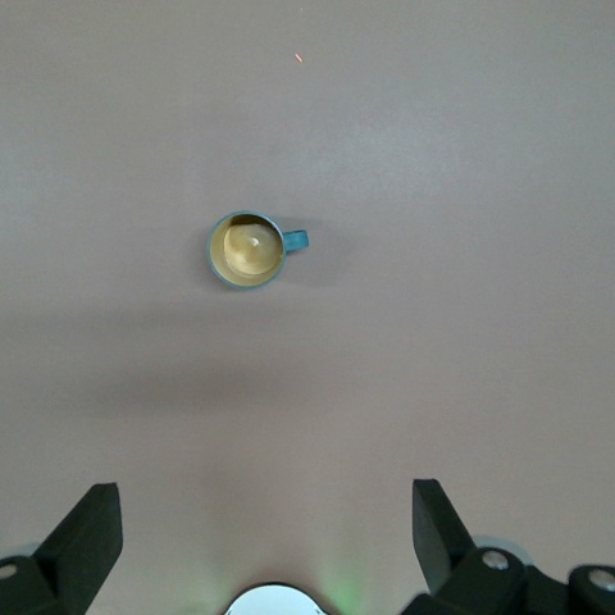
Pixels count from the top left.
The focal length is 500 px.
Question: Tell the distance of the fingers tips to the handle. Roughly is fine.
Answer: 43 cm.

